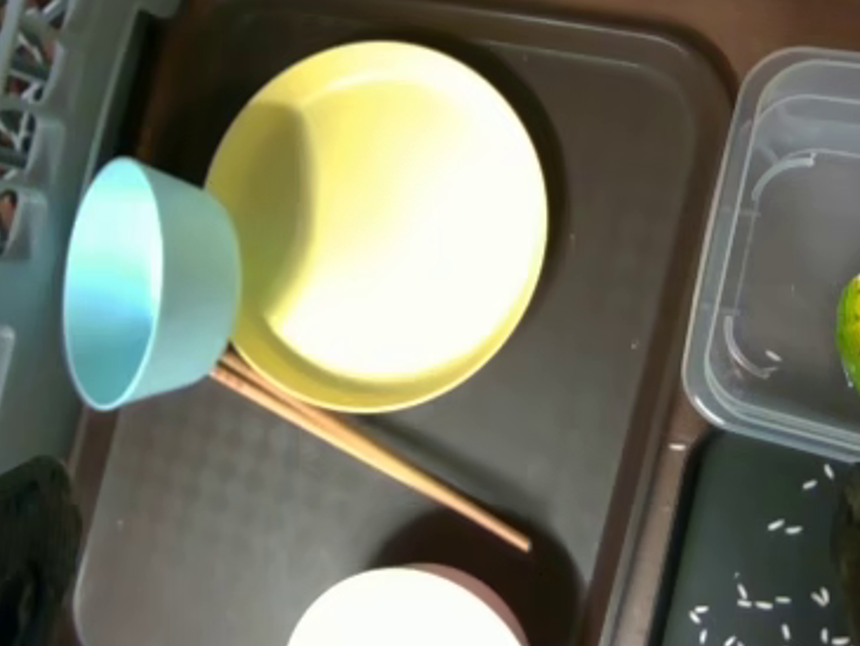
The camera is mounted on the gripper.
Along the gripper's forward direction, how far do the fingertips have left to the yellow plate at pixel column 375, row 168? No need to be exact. About 0.31m.
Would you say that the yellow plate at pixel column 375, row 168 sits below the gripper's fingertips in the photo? No.
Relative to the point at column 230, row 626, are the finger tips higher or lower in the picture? Higher.
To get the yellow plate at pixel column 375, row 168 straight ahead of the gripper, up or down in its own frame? Down.
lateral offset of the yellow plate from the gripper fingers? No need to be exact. Left: 0.04m.
